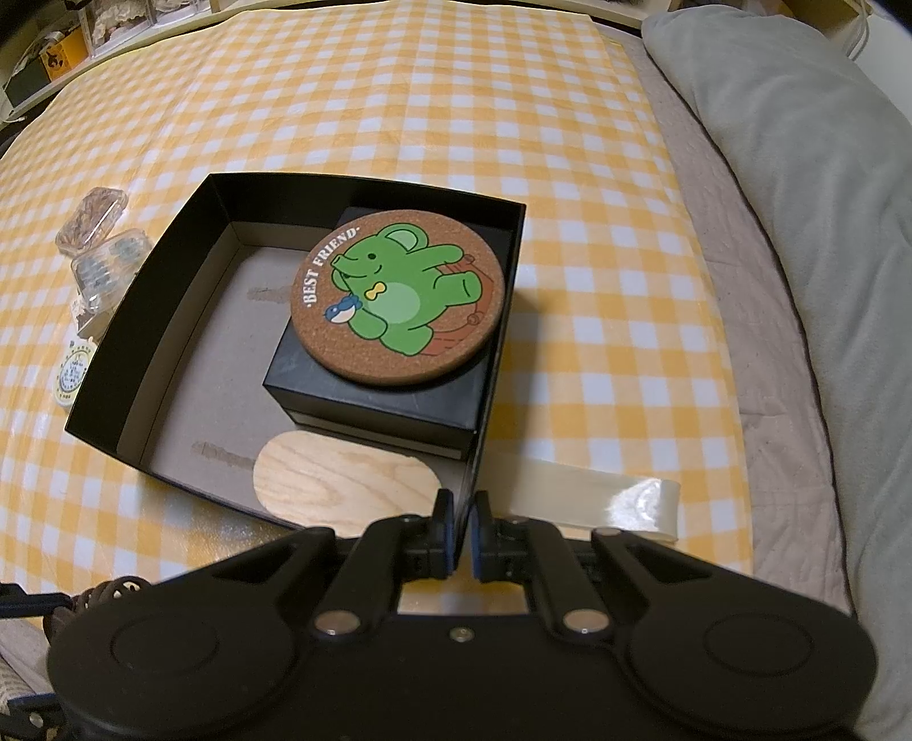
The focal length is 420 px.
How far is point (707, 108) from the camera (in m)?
0.32
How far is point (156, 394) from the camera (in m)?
0.21
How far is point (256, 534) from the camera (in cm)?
18.9
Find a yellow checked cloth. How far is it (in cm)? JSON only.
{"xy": [514, 104], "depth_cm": 32.0}
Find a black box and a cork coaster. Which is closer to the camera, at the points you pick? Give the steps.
Black box: pixel (172, 397), depth ≈ 21.4 cm
Cork coaster: pixel (400, 294), depth ≈ 18.0 cm
Depths: 18.0 < 21.4
Closer: cork coaster
